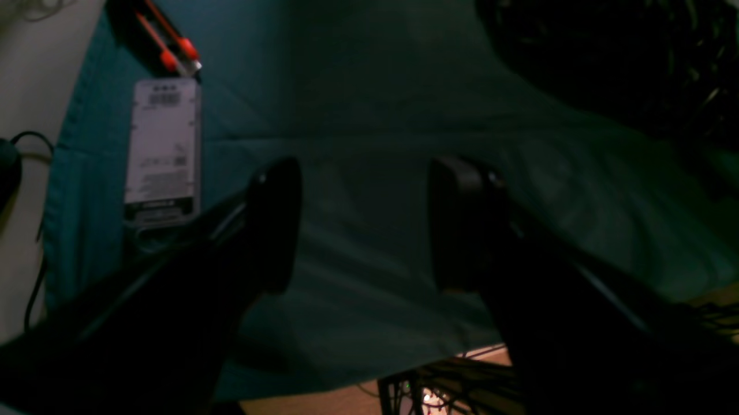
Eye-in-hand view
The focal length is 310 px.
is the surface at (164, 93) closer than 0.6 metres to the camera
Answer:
Yes
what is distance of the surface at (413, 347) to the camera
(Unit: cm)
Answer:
Depth: 22.1 centimetres.
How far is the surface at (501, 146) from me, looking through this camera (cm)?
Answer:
About 29.7 centimetres.
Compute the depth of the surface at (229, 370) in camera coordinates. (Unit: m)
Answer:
Depth: 0.202 metres.
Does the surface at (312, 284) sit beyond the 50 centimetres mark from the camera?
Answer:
No
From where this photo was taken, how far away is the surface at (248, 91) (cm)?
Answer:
Looks like 28.4 centimetres.
